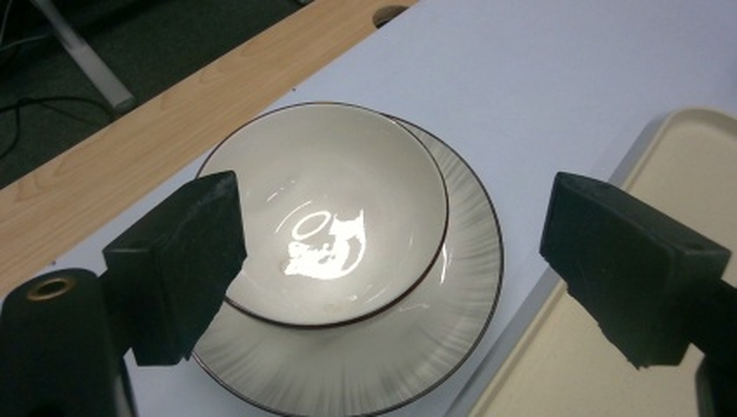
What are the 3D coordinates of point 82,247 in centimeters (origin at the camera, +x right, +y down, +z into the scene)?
(-18.3, 2.5, 23.9)

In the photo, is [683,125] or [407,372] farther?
[683,125]

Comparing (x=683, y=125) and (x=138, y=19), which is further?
(x=138, y=19)

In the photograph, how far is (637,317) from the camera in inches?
2.65

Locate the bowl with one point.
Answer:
(332, 209)

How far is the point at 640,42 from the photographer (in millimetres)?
339

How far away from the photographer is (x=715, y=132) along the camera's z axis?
11.06 inches

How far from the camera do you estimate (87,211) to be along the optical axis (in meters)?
0.276

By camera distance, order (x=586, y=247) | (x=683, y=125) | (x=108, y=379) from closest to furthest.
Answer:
(x=108, y=379), (x=586, y=247), (x=683, y=125)

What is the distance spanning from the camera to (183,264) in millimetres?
72

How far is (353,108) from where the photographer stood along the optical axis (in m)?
0.196

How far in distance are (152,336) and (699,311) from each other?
95 millimetres

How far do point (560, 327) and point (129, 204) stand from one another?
0.989 ft

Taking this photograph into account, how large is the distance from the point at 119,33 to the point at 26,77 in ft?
1.093

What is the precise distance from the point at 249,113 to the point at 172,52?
1.269 metres

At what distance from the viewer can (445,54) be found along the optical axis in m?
0.329

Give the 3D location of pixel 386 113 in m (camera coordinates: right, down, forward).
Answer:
(0.014, -0.073, 0.291)

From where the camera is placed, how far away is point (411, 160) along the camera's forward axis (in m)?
0.192
